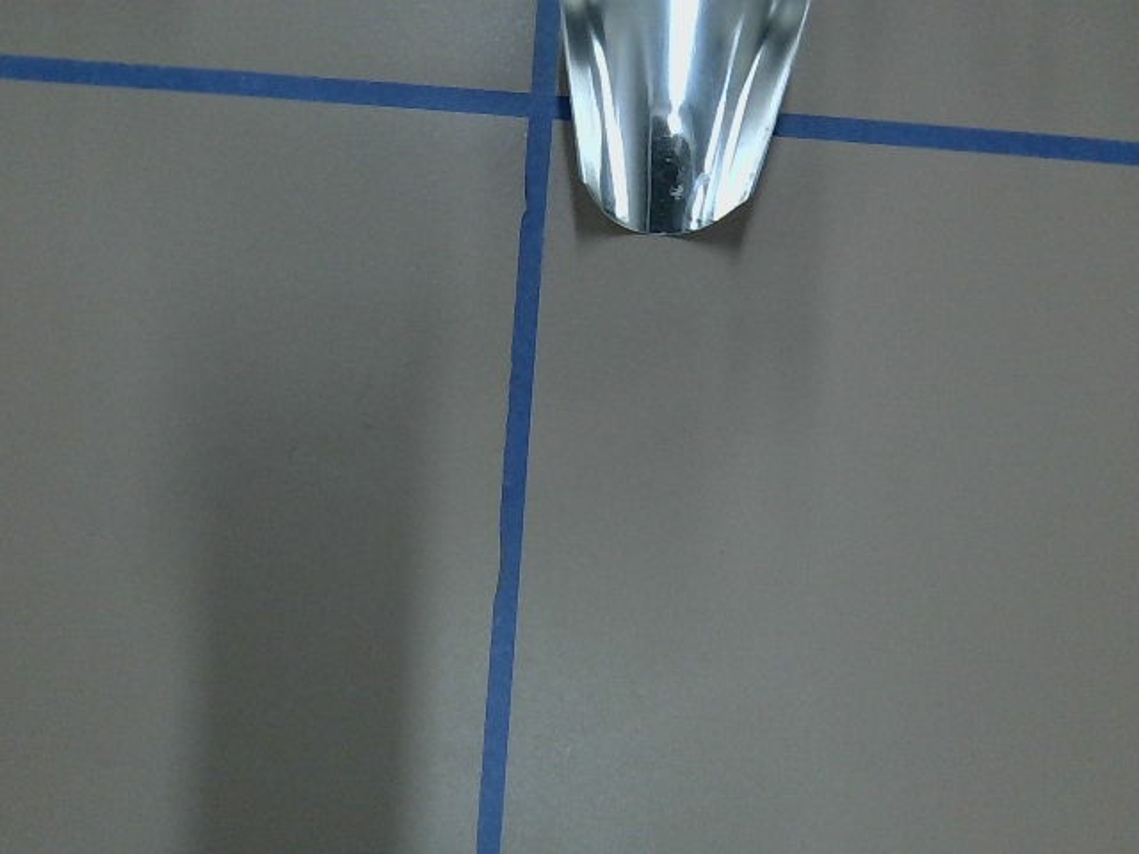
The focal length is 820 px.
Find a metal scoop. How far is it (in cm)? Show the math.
Location: (678, 80)
Endpoints: (573, 117), (775, 117)
Size in the image = 775 − 573 = 202 px
Physical size ≈ 7.8 cm
Depth = focal length × physical size ÷ size in the image = 820 × 7.8 ÷ 202 = 31.7 cm
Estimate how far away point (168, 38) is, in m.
0.34
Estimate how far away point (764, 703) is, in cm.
34.9
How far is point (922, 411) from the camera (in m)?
0.35
